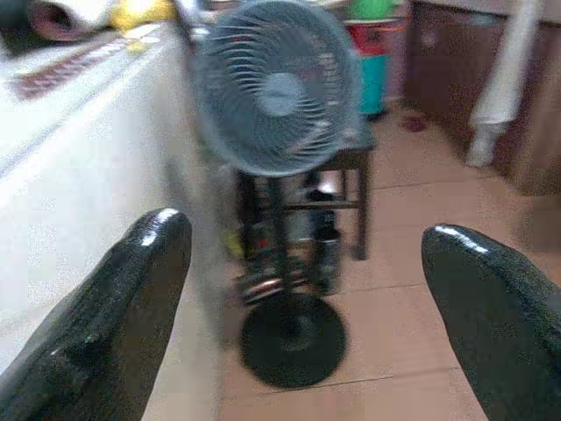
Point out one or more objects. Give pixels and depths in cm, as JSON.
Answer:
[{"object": "grey fan", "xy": [276, 89], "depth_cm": 49.3}]

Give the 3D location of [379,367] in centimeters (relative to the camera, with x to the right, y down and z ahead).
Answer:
(23.0, 38.0, 84.8)

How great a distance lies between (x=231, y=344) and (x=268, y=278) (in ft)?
0.67

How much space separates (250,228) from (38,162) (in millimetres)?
732

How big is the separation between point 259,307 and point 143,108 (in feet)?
2.03

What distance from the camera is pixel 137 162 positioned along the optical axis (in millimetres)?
481

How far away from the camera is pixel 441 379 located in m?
0.82

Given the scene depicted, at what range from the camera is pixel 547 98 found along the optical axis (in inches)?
46.07

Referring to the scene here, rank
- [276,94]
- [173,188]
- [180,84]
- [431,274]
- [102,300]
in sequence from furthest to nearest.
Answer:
[180,84]
[173,188]
[276,94]
[431,274]
[102,300]

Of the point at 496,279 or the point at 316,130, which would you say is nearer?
the point at 496,279

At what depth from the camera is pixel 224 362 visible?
2.869 ft

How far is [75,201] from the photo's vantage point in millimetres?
322

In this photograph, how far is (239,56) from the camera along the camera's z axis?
1.564ft

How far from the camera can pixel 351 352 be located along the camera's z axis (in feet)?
2.88

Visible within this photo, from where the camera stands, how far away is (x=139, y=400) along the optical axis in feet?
0.23

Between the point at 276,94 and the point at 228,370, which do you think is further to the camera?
the point at 228,370

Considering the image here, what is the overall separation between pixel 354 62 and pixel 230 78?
177 mm

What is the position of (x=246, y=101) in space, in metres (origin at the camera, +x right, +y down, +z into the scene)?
(-0.050, -0.148, 0.496)
